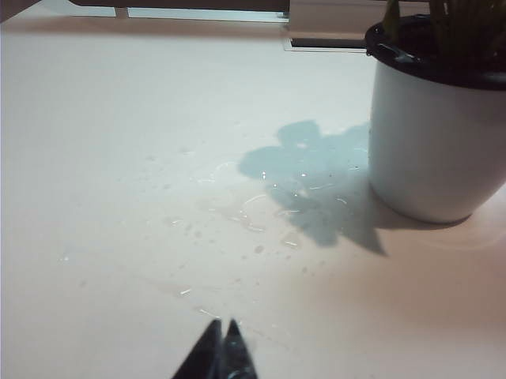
Q: how far in front of the tool tip is the potted plant @ [438, 137], along the approach
Measure in centimeters.
A: Moving straight along its axis, the tool tip reaches the level of the potted plant @ [438, 137] after 15.6 cm.
Q: To get my fingers lined up with the potted plant @ [438, 137], which way and how far do I move sideways in centimeters?
A: Compared with the fingertips, the potted plant @ [438, 137] sits off to the side by 12.3 cm right.
